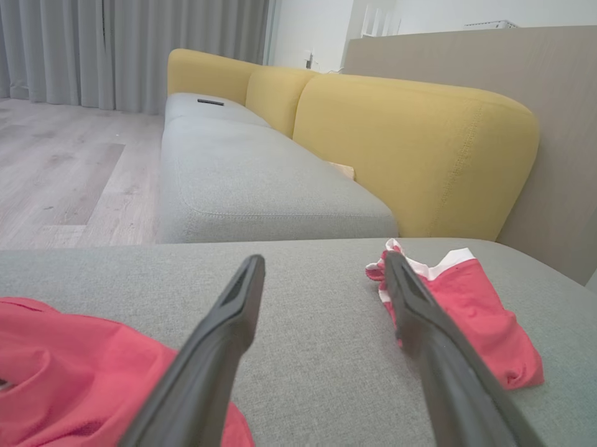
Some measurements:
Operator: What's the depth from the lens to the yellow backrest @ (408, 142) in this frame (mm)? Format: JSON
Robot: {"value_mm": 850}
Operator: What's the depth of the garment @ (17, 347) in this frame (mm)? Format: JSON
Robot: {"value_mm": 181}
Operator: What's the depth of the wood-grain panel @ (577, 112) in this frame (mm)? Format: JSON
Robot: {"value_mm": 714}
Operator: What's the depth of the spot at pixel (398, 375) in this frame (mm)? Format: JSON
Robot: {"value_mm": 249}
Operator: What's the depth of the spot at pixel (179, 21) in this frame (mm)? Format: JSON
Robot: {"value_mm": 3108}
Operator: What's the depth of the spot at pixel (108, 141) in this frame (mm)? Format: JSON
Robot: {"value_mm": 2145}
